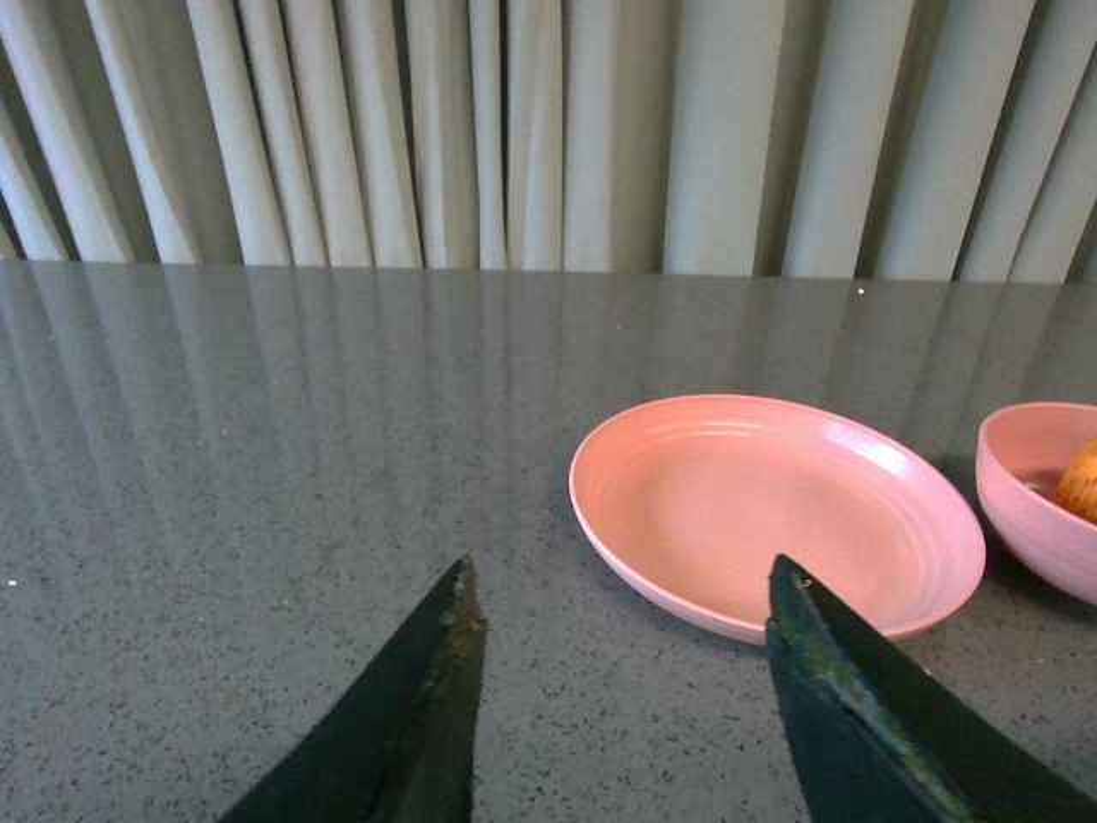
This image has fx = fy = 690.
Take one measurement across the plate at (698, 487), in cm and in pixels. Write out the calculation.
Physical size ≈ 18.7 cm
Edge pixels: (578, 518), (976, 518)
Size in pixels = 976 - 578 = 398 px
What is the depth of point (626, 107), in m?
0.66
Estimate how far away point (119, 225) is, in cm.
73.3
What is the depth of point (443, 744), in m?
0.08
